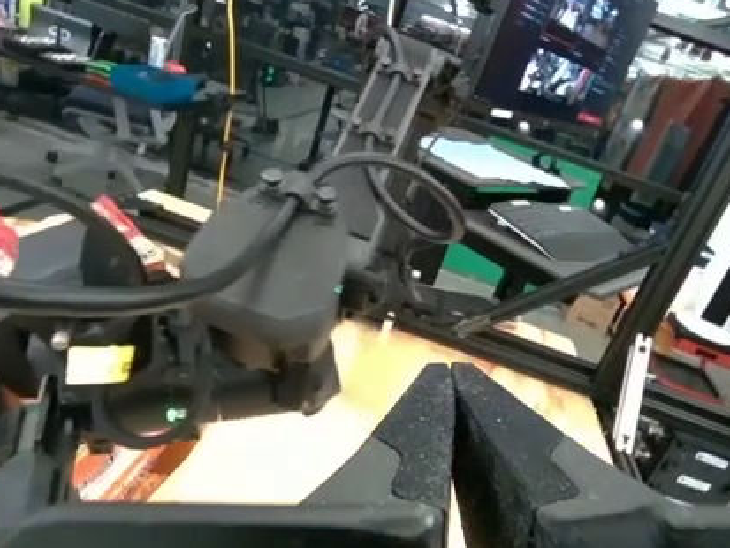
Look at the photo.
How far off is the spot at <580, 235> from whoever took this picture? Give it in meters.
Answer: 1.24
I need the actual distance from the spot at <674, 366> to the spot at <649, 188>, not the on-screen one. Give it in meters.
Answer: 1.14
What is the depth value of the spot at <674, 366>? Give it in meters.
Answer: 2.87
Estimate depth: the spot at <661, 154>. Give it in meters.
Answer: 3.43
